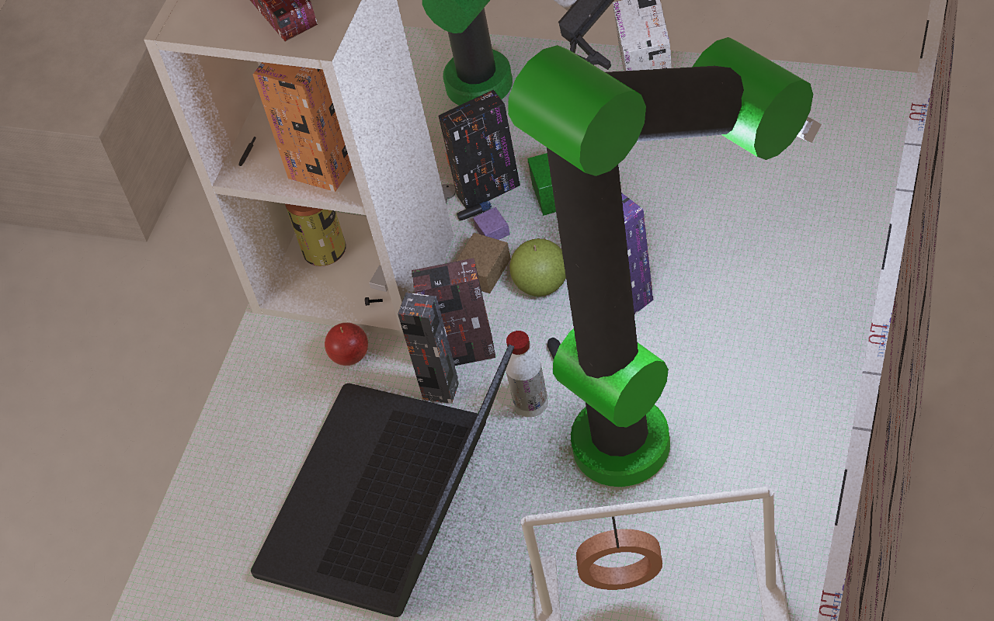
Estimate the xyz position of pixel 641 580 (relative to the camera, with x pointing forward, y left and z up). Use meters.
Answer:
(2.193, -0.177, -0.331)

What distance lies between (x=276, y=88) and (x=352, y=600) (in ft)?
2.159

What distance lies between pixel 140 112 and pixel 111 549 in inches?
38.24

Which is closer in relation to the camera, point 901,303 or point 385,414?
point 901,303

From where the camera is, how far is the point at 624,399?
2.200 metres

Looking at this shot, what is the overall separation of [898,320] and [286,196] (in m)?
0.808

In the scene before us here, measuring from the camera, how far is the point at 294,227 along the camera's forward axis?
8.458ft

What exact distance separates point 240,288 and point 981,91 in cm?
166.8

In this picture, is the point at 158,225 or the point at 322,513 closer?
the point at 322,513

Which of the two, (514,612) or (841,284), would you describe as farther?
(841,284)

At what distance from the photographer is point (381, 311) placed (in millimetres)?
2567

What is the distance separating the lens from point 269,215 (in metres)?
2.584

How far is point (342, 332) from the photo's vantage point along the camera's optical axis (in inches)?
98.42

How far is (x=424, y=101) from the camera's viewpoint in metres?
2.838

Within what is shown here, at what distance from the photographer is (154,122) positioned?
12.875 feet

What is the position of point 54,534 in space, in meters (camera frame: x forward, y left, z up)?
(3.520, 0.872, -0.442)

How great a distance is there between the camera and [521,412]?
2.435 m
